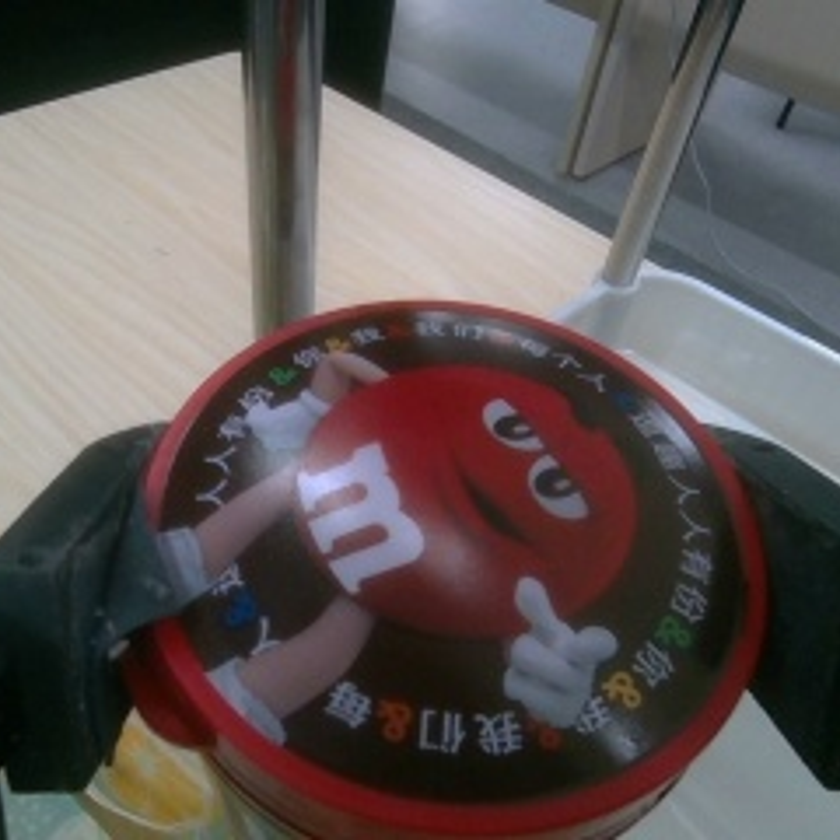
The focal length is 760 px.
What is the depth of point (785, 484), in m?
0.081
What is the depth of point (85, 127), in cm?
48.3
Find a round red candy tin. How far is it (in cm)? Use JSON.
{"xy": [453, 666], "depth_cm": 6.9}
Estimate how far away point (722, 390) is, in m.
0.296
